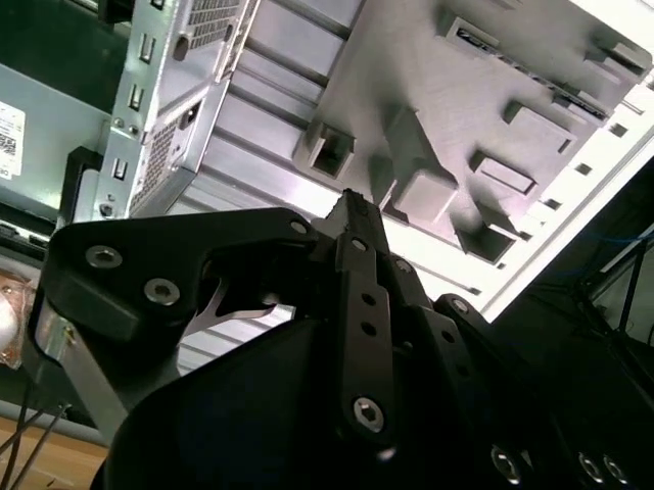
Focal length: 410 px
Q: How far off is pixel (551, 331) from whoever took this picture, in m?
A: Maybe 1.450 m.
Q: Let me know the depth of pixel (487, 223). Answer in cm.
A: 34.5 cm from the camera.
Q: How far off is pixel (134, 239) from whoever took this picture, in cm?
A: It's roughly 8.5 cm from the lens.
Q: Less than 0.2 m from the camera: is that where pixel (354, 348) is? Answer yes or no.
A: yes
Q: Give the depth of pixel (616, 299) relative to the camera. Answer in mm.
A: 1267 mm from the camera.
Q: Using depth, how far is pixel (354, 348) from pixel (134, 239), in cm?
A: It comes to 5.1 cm.
